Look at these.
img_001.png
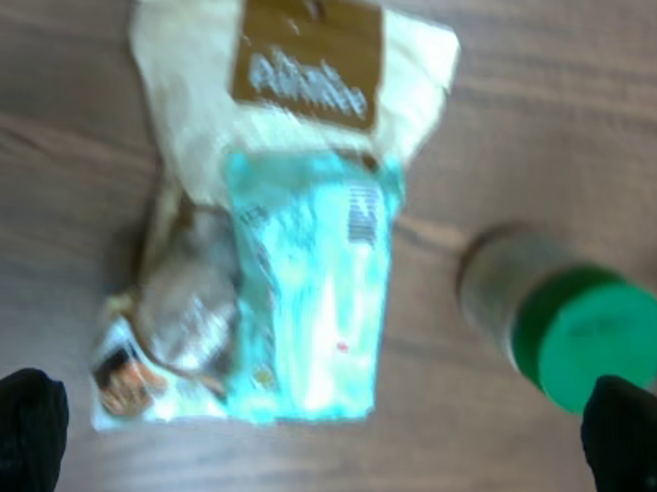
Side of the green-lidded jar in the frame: right.
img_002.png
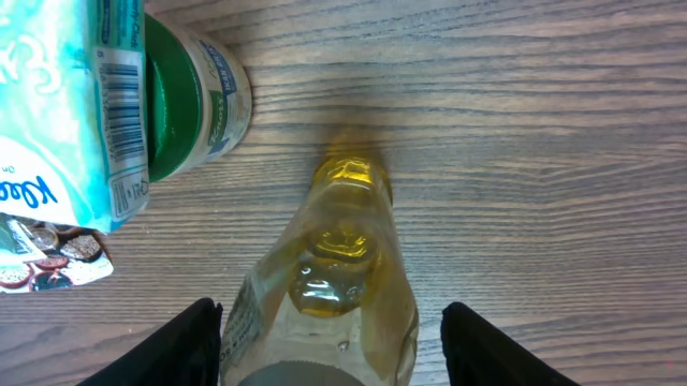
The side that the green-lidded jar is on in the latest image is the left.
